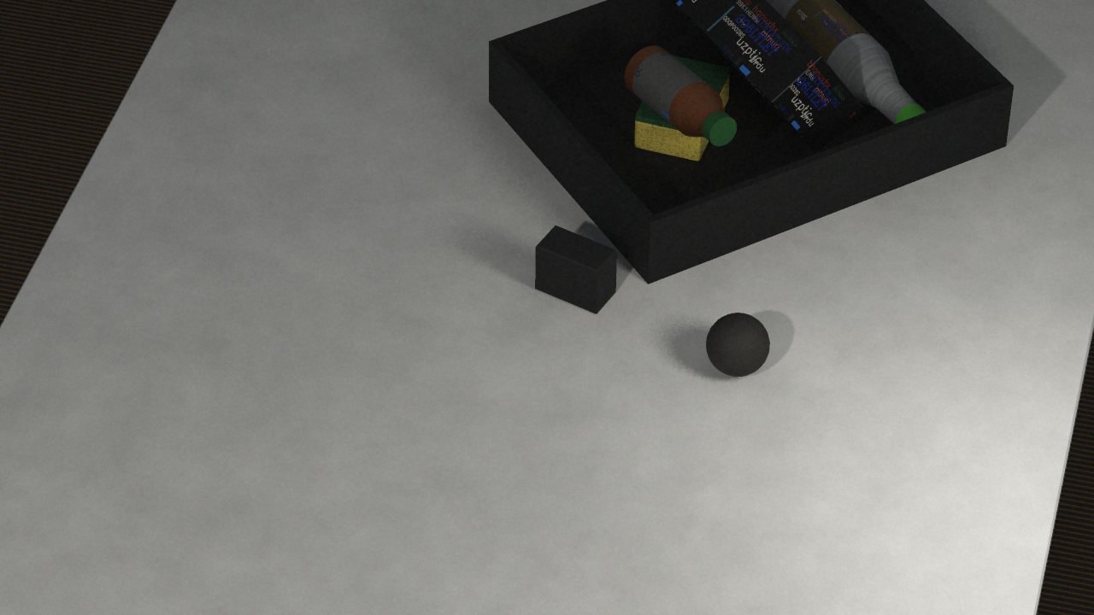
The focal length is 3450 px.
Input: Estimate how far from the lens the bottle located at 850,55 is.
Output: Its depth is about 10.9 feet.
Input: Looking at this photo, what's the depth of the block located at 575,269?
Output: The block located at 575,269 sits about 10.2 feet away.
Input: Checking: how far is the ball located at 738,344 from my camera right now?
Output: Looks like 10.0 feet.
Input: What distance separates the spot at 1034,336 from the camera?
Output: That's 10.2 feet.
Input: need distance the spot at 763,337 to the bottle located at 850,55
Output: 1.3 feet
Input: Estimate how far from the lens the spot at 38,269 is.
Output: 10.4 feet.
Input: Tell me how far into the scene the spot at 585,55 sits, measured from the camera.
Output: 11.0 feet or so.
Input: I'd like to know the distance between the spot at 585,55 and the block located at 575,269.
Output: My estimate is 1.1 feet.
